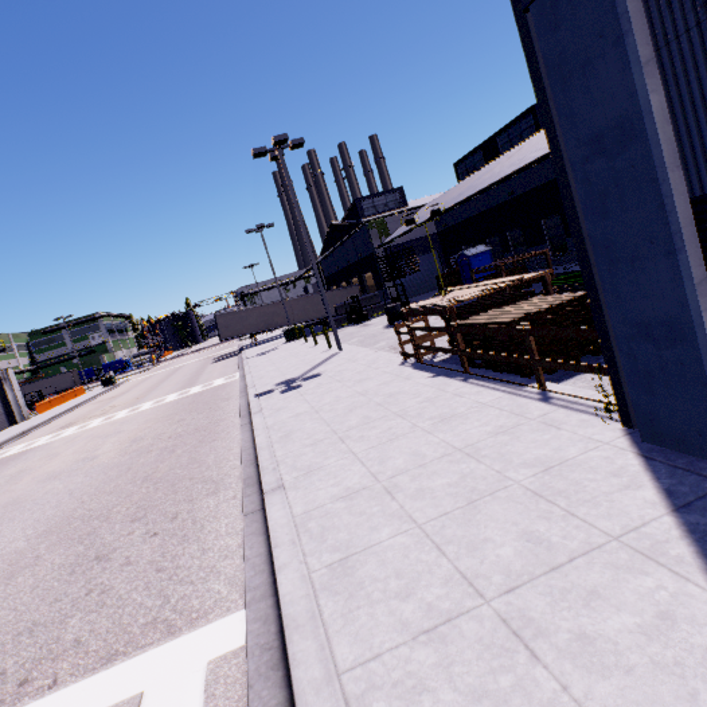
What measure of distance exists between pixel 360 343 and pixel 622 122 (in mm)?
18112

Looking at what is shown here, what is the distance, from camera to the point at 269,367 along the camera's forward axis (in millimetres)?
22205

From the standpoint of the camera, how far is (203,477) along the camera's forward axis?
30.2 ft

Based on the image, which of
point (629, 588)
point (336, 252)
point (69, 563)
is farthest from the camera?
point (336, 252)

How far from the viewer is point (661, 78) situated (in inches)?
150

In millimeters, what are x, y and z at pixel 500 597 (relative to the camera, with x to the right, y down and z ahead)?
(1140, 1902, 3575)

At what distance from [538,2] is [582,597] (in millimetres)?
5519

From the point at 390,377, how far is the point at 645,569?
8740 millimetres

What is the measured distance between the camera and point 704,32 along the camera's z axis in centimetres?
342

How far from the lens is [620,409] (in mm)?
5609

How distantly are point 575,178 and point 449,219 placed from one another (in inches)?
1320

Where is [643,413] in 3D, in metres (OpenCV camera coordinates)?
(3.21, 0.65, 5.06)

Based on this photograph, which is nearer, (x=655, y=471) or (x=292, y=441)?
(x=655, y=471)

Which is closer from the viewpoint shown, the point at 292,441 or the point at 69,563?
the point at 69,563

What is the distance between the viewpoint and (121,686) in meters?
4.11

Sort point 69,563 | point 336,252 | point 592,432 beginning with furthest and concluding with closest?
point 336,252 → point 69,563 → point 592,432

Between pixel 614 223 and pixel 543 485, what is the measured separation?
286 cm

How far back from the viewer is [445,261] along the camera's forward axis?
129ft

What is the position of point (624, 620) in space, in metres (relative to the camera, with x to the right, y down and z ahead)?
(1.80, 1.77, 3.11)

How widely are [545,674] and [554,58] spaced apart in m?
5.38

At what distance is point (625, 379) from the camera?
511 centimetres

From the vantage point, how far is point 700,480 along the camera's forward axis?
4.28 meters

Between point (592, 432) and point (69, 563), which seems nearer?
point (592, 432)
